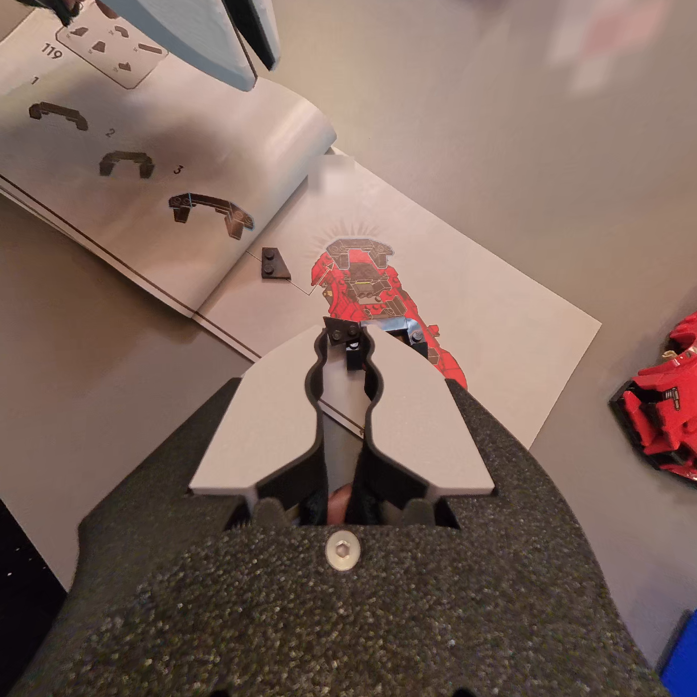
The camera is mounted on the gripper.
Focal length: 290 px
1. I need to know which of the black arch assembly at (380, 331) and the open instruction booklet at (471, 271) is farther from the camera.
A: the black arch assembly
B: the open instruction booklet
B
2. How far does the loose black wedge plate at (273, 264) lie from the point of view of this shot?
A: 0.157 m
B: 0.074 m
A
3. Which is the closer of the two, the spot at (247, 472) or the spot at (360, 512)?
A: the spot at (247, 472)
B: the spot at (360, 512)
A
